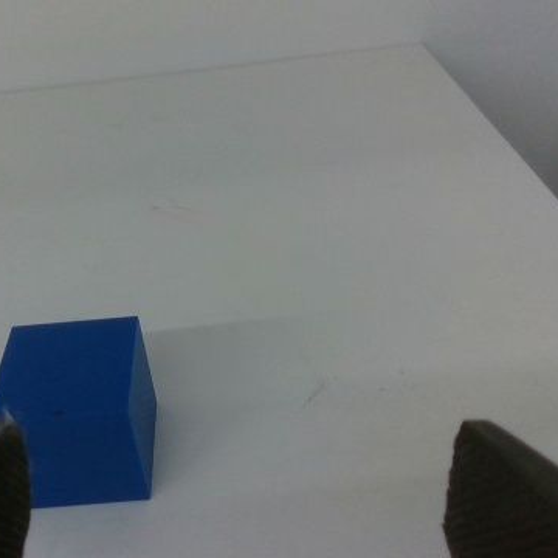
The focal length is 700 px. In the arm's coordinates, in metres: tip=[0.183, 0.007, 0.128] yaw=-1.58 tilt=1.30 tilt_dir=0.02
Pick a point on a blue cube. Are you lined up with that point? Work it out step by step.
Blue cube: pixel (73, 389)
Spot straight below the gripper: below the picture
Offset right in the picture ≈ -0.061 m
Offset up in the picture ≈ 0.102 m
Picture right, in the arm's axes = (cos(yaw), sin(yaw)) = (cos(-1.58), sin(-1.58)) = (-0.009, -1.000)
Picture up, in the arm's axes = (-sin(yaw), cos(yaw)) = (1.000, -0.009)
Move = offset right * picture right + offset up * picture up = -0.061 * (-0.009, -1.000) + 0.102 * (1.000, -0.009) = (0.103, 0.060) m
New position = tip + move = (0.183, 0.007) + (0.103, 0.060) = (0.286, 0.067) m
Length of the move = sqrt(0.103^2 + 0.060^2) = 0.119 m
Lined up (within 0.02 m)? 0.119 >= 0.02, so no
